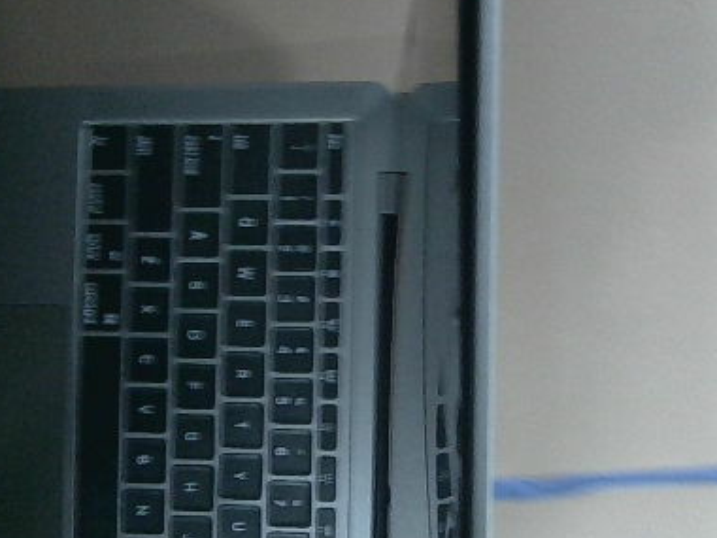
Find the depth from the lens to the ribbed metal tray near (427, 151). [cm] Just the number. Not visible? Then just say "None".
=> None
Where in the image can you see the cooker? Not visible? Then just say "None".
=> None
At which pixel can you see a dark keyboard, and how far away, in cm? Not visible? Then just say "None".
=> (233, 446), 33.2 centimeters
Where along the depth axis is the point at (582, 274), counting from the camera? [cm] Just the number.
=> 37.3
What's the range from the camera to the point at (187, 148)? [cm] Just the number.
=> 34.9
